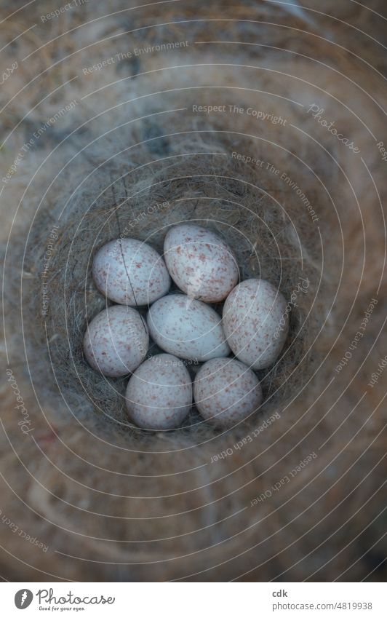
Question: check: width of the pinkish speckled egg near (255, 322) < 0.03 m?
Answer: yep

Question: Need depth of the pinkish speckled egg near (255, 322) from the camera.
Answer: 14.1 cm

